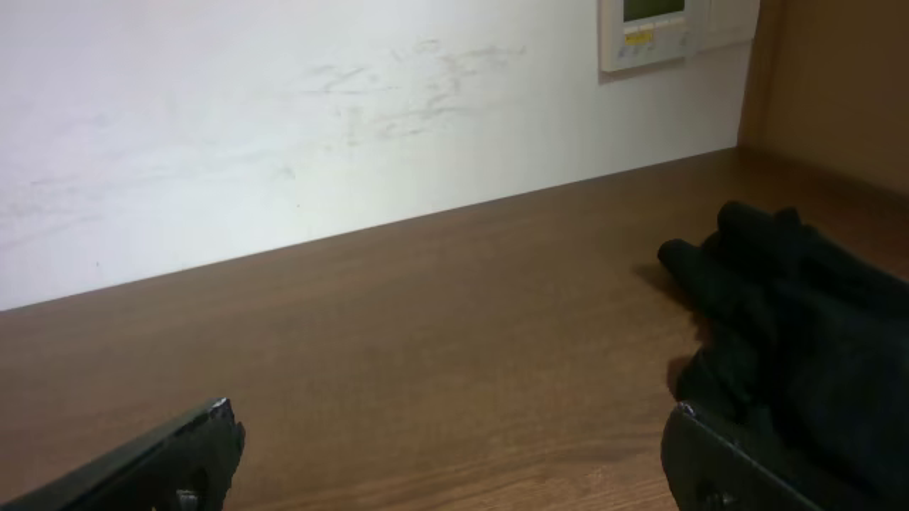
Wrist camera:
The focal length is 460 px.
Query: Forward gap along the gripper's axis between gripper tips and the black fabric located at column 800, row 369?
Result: ~14.2 cm
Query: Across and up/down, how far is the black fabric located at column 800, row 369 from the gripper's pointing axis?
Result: 20.2 cm right, 10.0 cm down
